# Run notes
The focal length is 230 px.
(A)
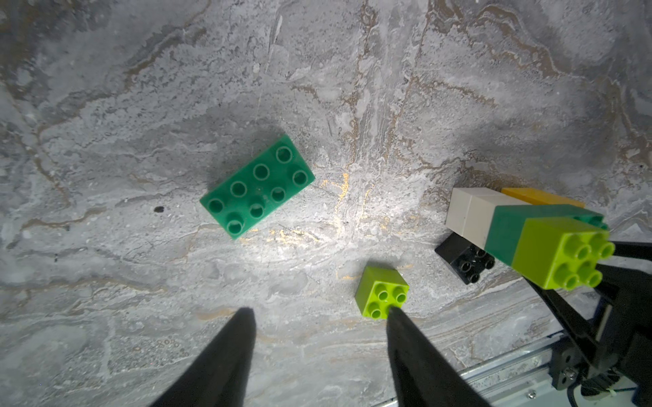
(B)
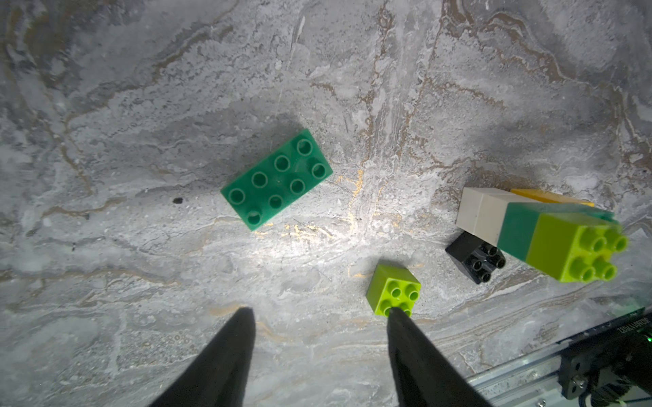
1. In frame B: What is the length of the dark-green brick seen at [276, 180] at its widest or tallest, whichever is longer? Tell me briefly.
6.2 centimetres end to end.
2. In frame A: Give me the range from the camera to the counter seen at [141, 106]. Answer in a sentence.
It's 13.0 centimetres away.
